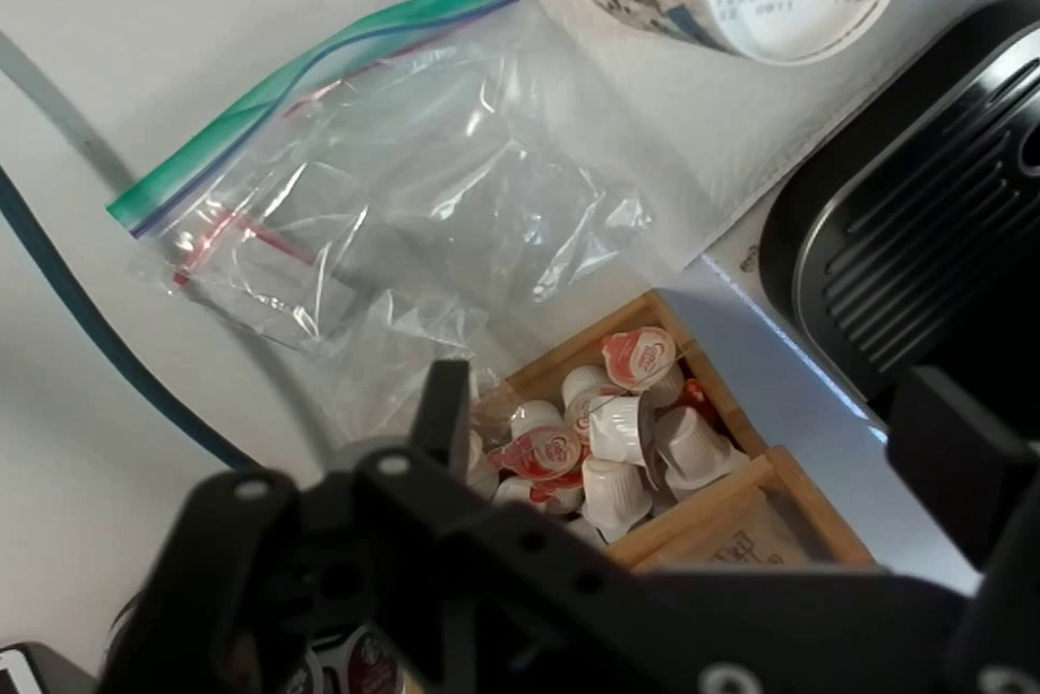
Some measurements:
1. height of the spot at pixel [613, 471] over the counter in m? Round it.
0.06 m
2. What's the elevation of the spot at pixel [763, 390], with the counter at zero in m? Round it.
0.00 m
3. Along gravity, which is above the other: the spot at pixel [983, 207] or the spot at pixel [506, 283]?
the spot at pixel [983, 207]
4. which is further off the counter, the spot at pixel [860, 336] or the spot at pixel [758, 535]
the spot at pixel [758, 535]
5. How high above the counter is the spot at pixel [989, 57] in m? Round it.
0.03 m
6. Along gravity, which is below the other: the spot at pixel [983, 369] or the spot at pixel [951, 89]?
the spot at pixel [951, 89]
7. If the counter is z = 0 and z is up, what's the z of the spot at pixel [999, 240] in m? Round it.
0.03 m
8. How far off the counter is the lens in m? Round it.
0.33 m
